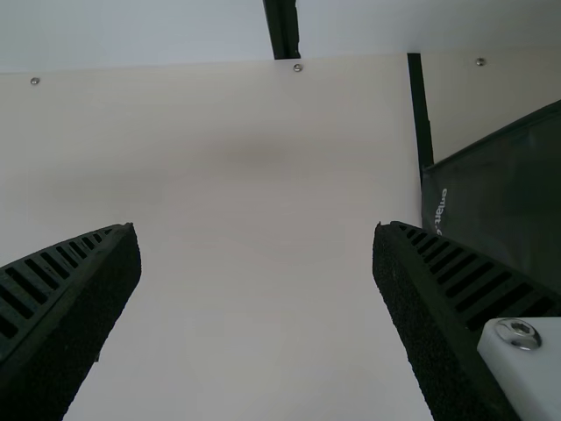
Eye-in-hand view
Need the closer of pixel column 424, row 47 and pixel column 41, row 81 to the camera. pixel column 424, row 47
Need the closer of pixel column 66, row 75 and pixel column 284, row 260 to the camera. pixel column 284, row 260
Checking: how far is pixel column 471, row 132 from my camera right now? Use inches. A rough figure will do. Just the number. 18
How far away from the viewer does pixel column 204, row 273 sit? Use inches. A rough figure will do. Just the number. 17
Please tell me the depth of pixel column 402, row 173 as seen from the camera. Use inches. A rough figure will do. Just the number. 17
